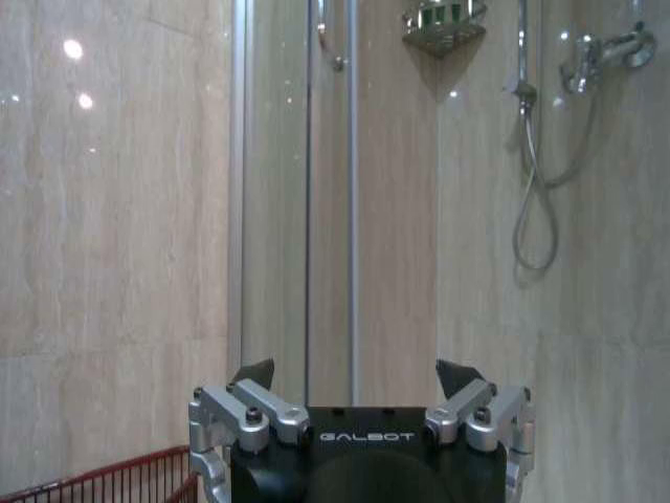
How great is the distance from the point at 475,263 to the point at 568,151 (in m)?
0.39

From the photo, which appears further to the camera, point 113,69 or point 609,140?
point 609,140

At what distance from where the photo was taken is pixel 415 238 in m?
1.34

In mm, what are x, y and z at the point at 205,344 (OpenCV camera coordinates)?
(-359, 177, 907)

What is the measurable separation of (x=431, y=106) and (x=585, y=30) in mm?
530

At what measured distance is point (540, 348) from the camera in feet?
3.46

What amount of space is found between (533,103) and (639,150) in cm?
30.9

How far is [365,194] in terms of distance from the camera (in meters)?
1.19

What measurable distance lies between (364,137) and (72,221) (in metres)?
0.82

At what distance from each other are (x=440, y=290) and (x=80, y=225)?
1164mm

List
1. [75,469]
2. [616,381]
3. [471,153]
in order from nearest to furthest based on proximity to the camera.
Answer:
[75,469] → [616,381] → [471,153]

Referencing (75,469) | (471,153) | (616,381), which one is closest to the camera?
(75,469)

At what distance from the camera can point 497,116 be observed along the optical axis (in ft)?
3.99

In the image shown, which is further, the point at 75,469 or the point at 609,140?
the point at 609,140

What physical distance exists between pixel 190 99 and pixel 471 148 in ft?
3.20

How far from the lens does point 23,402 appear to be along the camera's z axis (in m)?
0.71

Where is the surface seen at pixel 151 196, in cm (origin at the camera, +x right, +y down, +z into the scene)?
(-46.9, -11.0, 84.1)

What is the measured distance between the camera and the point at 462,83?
134.1cm

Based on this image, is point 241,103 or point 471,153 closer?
point 241,103

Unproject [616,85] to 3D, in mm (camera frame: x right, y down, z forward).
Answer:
(763, -353, 946)

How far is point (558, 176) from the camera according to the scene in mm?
1048

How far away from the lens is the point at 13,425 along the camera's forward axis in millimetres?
704

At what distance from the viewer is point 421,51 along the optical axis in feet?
4.53
